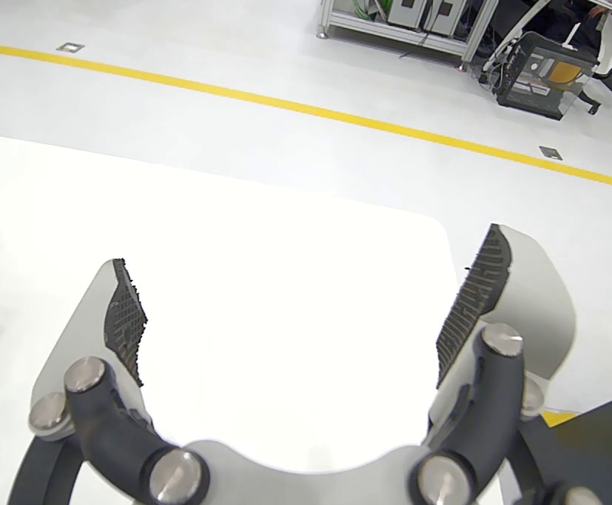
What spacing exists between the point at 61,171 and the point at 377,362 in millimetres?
439

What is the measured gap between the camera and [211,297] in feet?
1.19

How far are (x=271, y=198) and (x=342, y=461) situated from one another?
0.30 metres

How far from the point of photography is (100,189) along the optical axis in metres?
0.43

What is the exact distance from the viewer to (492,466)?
61 millimetres

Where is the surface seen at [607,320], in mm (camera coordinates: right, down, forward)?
(1116, 259, 1244)

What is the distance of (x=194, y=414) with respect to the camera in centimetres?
29.3

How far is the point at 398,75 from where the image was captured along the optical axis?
89.76 inches

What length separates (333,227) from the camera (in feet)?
1.45

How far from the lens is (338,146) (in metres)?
1.68

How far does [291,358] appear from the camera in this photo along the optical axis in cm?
33.2

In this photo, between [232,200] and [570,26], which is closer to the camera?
[232,200]

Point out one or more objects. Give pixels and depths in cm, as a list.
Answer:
- table [265,217]: 44.0 cm

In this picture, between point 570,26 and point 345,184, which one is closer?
point 345,184

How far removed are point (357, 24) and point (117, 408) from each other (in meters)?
2.85

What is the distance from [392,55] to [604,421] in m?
2.50

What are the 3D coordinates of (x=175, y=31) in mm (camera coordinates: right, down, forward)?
(-863, -1430, 2254)

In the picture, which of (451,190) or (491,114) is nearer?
(451,190)
